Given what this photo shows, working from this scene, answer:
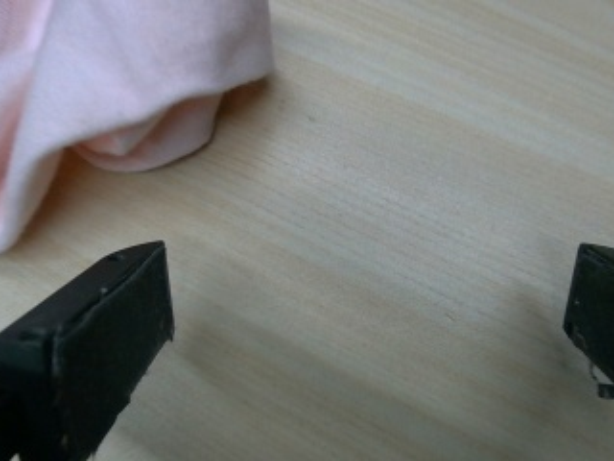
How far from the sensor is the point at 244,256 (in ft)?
0.371

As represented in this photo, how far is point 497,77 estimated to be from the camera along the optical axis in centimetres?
12.3

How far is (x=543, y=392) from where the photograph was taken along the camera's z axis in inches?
3.85

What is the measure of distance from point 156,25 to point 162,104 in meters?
0.018

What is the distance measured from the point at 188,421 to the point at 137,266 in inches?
1.90

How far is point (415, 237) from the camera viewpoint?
0.111 m

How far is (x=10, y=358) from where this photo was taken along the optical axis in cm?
5.5

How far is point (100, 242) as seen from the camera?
0.117 meters

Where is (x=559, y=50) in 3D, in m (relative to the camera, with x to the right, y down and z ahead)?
(0.079, -0.056, 0.125)

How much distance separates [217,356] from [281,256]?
0.098ft

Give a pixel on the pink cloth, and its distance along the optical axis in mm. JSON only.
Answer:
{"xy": [70, 87], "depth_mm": 99}

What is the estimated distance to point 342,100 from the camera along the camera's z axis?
0.125 meters

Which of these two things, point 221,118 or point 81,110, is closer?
point 81,110

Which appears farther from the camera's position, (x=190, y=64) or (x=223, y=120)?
(x=223, y=120)

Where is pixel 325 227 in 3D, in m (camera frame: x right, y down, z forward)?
(0.005, -0.001, 0.114)

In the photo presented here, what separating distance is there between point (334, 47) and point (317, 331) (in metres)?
0.087

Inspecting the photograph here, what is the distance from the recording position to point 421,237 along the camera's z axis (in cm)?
11.1
